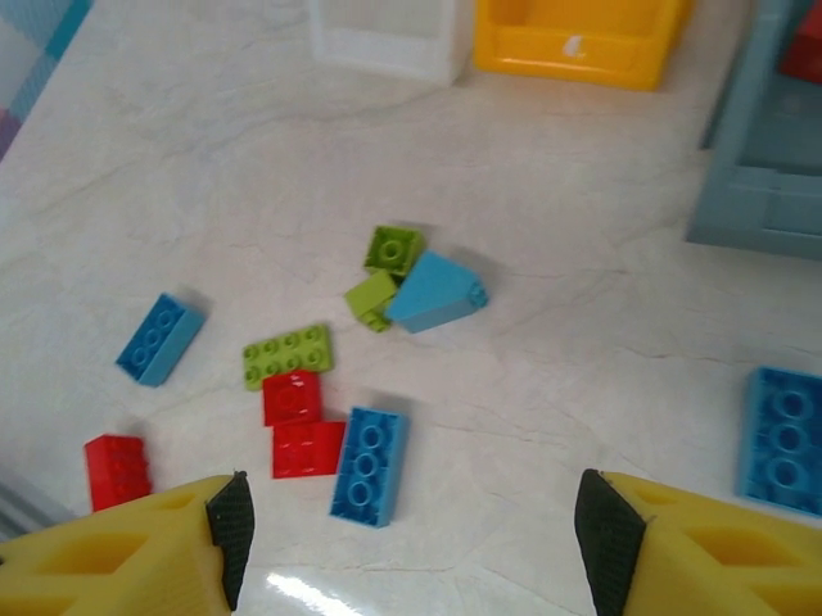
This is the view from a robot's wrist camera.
(1) How do the grey bin seen at (760, 199) and the orange bin seen at (597, 41) compare, which is closer to the camera?
Solution: the grey bin
(2) Compared to 2.4 centimeters, is the blue brick seen at (373, 452) wider?
Solution: yes
(3) what length is the blue brick seen at (373, 452)
Roughly is fine.
Solution: 6 centimeters
